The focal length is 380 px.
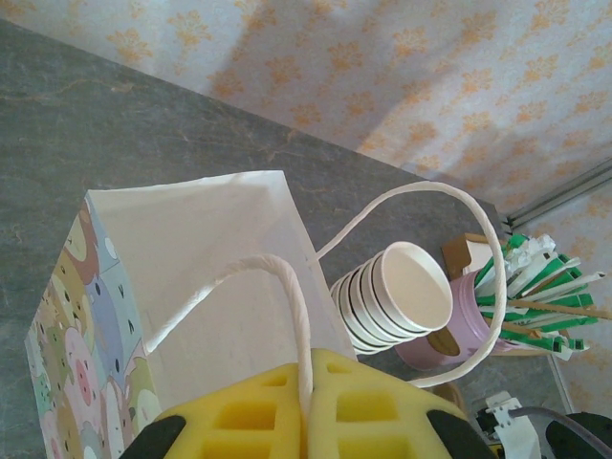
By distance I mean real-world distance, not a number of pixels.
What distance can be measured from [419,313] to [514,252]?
16.3 cm

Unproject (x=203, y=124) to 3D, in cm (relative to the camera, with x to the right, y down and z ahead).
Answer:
(-15.1, -16.2, 57.7)

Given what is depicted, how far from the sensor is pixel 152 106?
1.791 feet

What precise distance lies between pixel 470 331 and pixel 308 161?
1.214 feet

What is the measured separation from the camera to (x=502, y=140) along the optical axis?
2.370 ft

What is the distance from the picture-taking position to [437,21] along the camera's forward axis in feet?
1.702

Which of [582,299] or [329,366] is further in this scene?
[582,299]

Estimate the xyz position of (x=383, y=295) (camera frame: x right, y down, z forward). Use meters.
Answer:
(0.072, 0.056, 0.329)

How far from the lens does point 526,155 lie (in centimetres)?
76.3

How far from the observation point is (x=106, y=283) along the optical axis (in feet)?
0.525

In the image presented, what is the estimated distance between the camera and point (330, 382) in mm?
74

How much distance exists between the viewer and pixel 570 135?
2.352ft

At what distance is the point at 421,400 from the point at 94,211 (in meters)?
0.148

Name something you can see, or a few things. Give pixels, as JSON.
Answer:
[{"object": "bag handle", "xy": [292, 296]}]

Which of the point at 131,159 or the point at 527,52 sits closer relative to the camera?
the point at 131,159

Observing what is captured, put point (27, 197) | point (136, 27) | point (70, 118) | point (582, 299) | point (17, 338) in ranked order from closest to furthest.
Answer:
point (17, 338)
point (27, 197)
point (582, 299)
point (70, 118)
point (136, 27)

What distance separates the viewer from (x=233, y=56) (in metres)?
0.555

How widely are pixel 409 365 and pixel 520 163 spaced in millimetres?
512
